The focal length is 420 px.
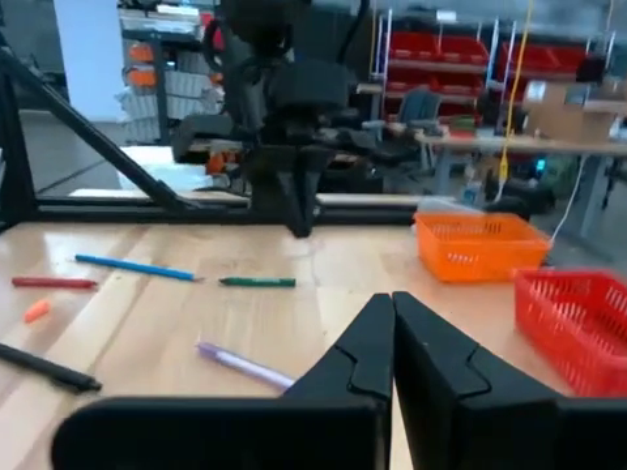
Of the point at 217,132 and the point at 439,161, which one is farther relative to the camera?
the point at 439,161

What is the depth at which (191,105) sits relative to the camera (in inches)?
102.43

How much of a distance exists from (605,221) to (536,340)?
3.829 meters

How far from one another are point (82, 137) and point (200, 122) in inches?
15.02

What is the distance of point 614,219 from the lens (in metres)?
3.465

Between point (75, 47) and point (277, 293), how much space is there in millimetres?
5052

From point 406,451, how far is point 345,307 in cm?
18.6

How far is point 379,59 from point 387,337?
455.7 cm

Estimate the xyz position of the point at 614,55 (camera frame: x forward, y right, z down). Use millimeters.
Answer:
(4309, 3269, -1954)

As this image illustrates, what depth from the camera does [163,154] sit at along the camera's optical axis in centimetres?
227.6

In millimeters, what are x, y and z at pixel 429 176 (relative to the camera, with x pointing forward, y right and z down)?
(3428, 958, -479)

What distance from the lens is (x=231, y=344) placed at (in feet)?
1.270

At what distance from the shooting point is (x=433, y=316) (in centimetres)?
8.7

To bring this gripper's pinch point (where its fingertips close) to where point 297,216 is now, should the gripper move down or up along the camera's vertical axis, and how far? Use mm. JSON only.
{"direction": "up", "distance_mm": 35}

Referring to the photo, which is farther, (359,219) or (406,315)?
(359,219)

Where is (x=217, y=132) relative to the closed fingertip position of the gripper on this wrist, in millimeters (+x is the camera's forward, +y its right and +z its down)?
(212, -90, -95)

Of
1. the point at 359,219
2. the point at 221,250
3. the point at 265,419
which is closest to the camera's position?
the point at 265,419

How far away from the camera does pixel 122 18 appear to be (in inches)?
93.97

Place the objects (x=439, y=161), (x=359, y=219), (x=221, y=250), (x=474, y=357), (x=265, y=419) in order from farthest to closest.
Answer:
(x=439, y=161)
(x=359, y=219)
(x=221, y=250)
(x=474, y=357)
(x=265, y=419)

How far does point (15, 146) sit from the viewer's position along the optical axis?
0.619m

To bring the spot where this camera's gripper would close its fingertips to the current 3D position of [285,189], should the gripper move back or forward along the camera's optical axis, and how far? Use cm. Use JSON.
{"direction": "forward", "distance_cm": 25.3}

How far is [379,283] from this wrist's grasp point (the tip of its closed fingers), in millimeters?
402

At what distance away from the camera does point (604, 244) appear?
2986mm

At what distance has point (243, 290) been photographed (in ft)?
1.568

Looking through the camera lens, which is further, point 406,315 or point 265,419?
point 406,315

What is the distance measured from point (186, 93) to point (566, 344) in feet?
8.552

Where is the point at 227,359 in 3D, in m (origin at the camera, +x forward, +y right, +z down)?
(0.360, -0.071, 0.105)
